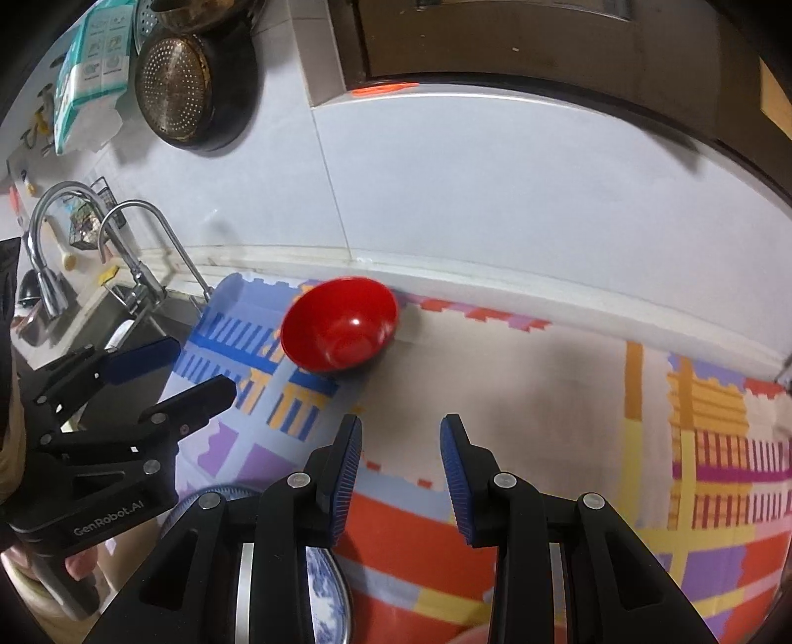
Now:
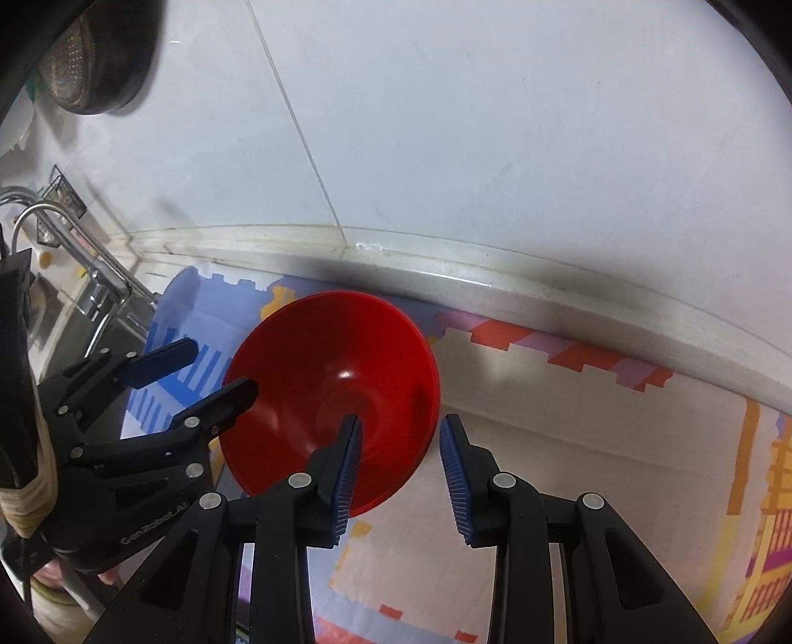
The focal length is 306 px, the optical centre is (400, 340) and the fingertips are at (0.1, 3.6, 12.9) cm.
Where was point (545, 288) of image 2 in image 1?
[482, 280]
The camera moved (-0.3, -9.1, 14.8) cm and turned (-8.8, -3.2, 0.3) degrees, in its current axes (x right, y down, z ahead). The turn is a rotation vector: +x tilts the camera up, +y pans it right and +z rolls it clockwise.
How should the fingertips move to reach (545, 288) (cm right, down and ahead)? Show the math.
Same point in image 1: (482, 280)
Lens distortion: too large to triangulate
Depth by eye: about 17.1 cm
Right of the camera: about 8.9 cm
Down from the camera: about -3.2 cm
From the fingertips = (right, down, depth) - fingertips = (8.9, -3.2, 17.1) - (0.1, 3.6, 12.9) = (8.8, -6.8, 4.2) cm
Between the fingers? no
